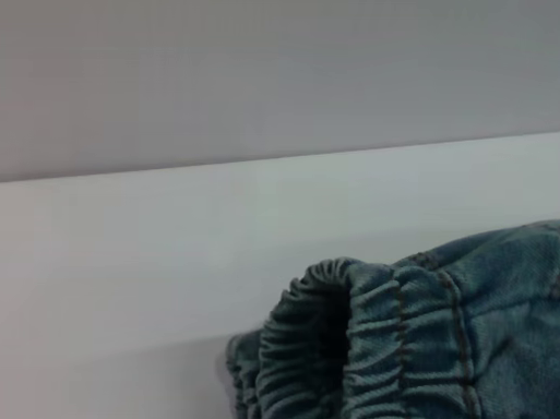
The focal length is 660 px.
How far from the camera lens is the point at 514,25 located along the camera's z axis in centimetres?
31.0

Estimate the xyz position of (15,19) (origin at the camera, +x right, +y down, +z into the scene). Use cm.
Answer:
(-9.7, -7.0, 24.6)

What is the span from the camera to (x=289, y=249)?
0.285m

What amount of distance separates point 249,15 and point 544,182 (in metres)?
0.172

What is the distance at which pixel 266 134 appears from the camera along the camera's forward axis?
316 millimetres

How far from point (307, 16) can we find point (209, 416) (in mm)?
162

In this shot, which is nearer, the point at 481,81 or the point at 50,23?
the point at 50,23

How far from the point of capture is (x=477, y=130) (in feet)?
1.156

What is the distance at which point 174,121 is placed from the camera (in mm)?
296

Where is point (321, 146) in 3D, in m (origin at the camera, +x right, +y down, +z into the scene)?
(0.021, -0.031, 0.331)

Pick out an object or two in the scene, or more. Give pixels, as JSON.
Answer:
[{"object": "gathered waistband", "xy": [366, 376]}]

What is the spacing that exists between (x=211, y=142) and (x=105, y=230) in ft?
0.213

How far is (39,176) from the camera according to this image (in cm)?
29.9

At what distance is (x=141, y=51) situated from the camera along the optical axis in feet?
0.880

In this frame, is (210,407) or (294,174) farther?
(294,174)

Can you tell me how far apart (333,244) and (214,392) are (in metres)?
0.088

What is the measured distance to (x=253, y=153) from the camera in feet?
1.056
